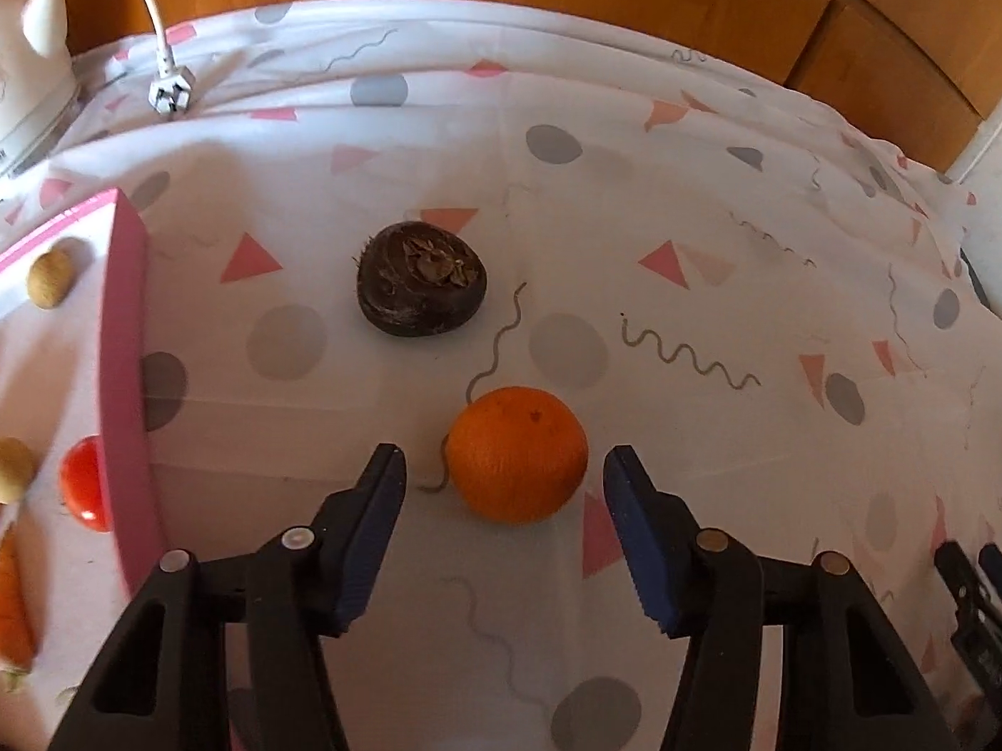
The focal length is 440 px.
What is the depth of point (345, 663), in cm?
9.4
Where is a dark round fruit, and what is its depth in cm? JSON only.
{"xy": [421, 283], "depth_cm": 13.9}
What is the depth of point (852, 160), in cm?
31.3
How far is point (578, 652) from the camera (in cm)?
10.7
